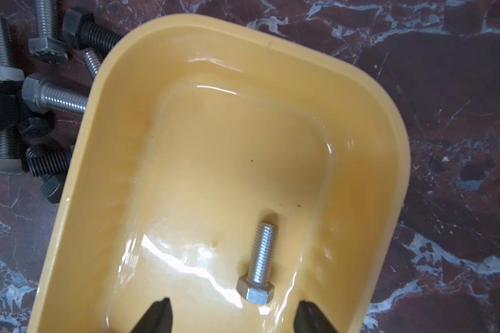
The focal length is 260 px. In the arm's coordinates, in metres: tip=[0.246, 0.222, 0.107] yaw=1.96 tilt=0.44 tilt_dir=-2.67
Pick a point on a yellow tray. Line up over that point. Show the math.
Yellow tray: at (384, 158)
Spot straight below the gripper: (237, 234)
Offset right in the picture ~ 0.078 m
Offset up in the picture ~ 0.053 m
Picture right, in the arm's axes = (cos(yaw), sin(yaw)) = (cos(1.96), sin(1.96)) = (-0.379, 0.925)
Picture up, in the arm's axes = (-sin(yaw), cos(yaw)) = (-0.925, -0.379)
Move = offset right * picture right + offset up * picture up = 0.078 * (-0.379, 0.925) + 0.053 * (-0.925, -0.379) = (-0.079, 0.052) m
Goal = tip + move = (0.246, 0.222) + (-0.079, 0.052) = (0.167, 0.274) m
Distance to move = sqrt((-0.079)**2 + 0.052**2) = 0.095 m
Lined up to begin with (within 0.02 m)? 0.095 >= 0.02, so no
